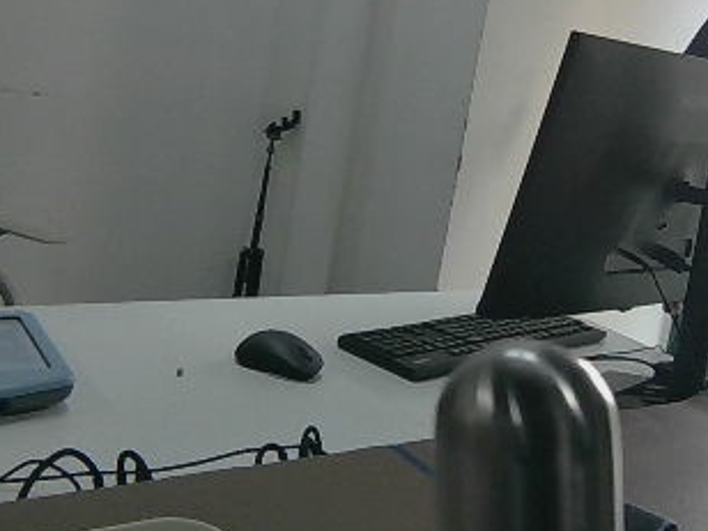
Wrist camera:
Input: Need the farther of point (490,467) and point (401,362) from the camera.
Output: Point (401,362).
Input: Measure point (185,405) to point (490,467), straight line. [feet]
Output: 3.4 feet.
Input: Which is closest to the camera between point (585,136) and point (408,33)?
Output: Point (585,136).
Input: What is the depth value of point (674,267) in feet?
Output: 4.3 feet.
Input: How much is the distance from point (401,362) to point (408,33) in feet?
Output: 4.8 feet.
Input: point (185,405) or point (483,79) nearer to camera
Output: Point (185,405).
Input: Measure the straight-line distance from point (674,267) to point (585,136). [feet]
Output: 1.0 feet.
